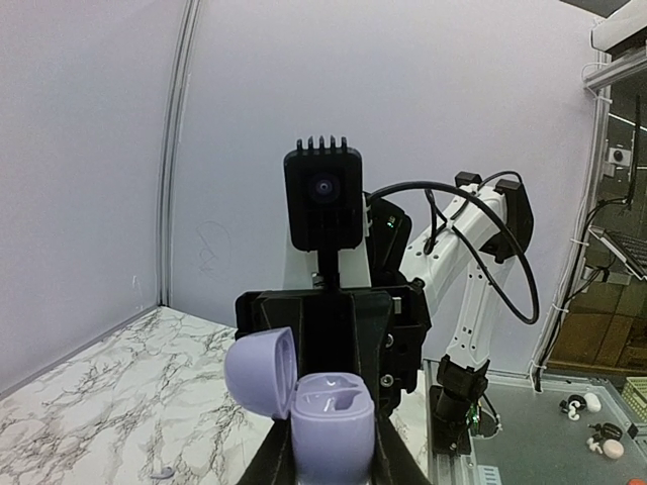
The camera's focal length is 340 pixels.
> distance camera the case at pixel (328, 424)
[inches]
3in, roughly.
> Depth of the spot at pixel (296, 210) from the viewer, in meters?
0.16m.
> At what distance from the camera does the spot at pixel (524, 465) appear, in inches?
Approximately 17in.
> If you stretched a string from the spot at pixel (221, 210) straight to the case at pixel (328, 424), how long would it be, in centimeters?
Roughly 81cm.
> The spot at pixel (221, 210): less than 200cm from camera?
Yes
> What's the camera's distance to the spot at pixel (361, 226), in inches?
It's roughly 6in from the lens.
